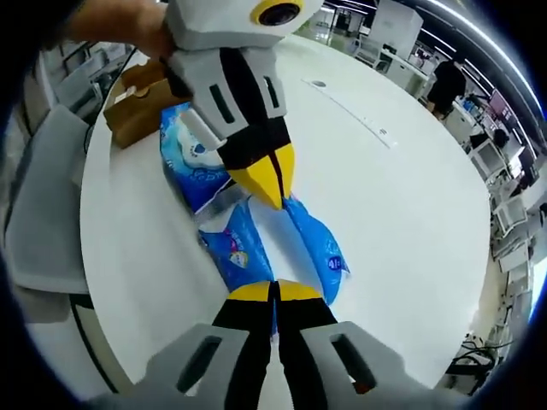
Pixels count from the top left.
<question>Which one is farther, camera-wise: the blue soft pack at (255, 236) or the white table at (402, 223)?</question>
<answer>white table</answer>
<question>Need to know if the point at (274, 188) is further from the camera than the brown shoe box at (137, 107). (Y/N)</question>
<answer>N</answer>
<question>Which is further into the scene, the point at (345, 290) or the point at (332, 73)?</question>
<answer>point at (332, 73)</answer>
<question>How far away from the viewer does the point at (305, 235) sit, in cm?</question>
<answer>14.8</answer>
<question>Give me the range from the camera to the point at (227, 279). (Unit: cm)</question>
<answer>14.8</answer>
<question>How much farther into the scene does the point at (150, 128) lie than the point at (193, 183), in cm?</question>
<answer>6.6</answer>
